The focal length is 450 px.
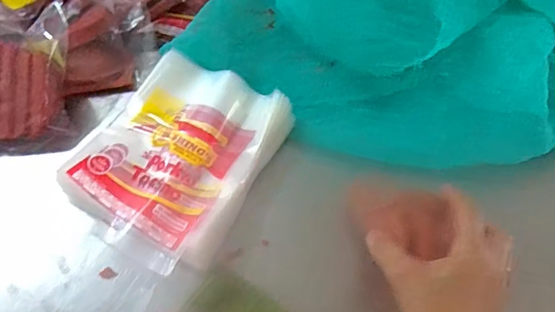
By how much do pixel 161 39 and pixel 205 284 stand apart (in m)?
0.296

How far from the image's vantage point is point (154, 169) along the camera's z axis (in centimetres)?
42.0

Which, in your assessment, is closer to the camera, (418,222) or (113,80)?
(418,222)

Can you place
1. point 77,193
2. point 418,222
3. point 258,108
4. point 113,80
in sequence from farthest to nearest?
point 113,80 > point 258,108 > point 77,193 > point 418,222

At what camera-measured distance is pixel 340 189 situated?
0.455 meters

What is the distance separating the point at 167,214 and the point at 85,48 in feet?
0.742

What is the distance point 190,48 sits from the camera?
47.6 centimetres

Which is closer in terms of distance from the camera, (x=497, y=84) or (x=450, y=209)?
(x=450, y=209)

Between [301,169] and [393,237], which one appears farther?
[301,169]

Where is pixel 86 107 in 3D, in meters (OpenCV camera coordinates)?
(-0.211, -0.054, 0.493)

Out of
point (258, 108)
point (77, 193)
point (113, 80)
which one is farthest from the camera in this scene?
point (113, 80)

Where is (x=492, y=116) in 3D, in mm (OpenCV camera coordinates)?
(207, -38, 430)

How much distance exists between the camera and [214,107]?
1.504 feet

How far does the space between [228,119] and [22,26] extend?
233mm

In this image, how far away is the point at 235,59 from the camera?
18.92 inches

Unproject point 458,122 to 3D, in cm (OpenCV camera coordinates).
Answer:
(17.9, -3.3, 44.4)

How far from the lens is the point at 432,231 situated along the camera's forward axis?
338 mm

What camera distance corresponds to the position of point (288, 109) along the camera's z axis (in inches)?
17.74

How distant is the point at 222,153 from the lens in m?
0.431

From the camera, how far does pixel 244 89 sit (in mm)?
465

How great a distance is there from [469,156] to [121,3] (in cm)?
41.7

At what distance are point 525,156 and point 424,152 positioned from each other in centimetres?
9.2
